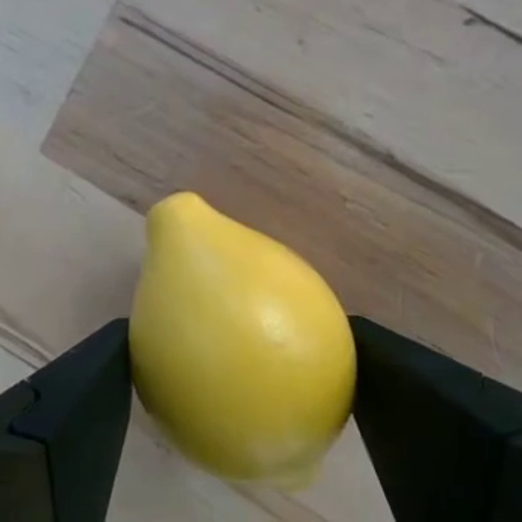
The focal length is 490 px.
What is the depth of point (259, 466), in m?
0.092
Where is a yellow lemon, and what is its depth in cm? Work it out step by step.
Pixel: (241, 342)
Endpoints: (137, 294), (347, 416)
Size in pixels = √((347 - 137)² + (416 - 294)²) = 243 px
Actual size ≈ 4.7 cm
Distance = focal length · actual size / size in pixels = 490 · 4.7 / 243 = 9.5 cm
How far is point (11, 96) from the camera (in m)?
0.117
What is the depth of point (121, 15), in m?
0.110
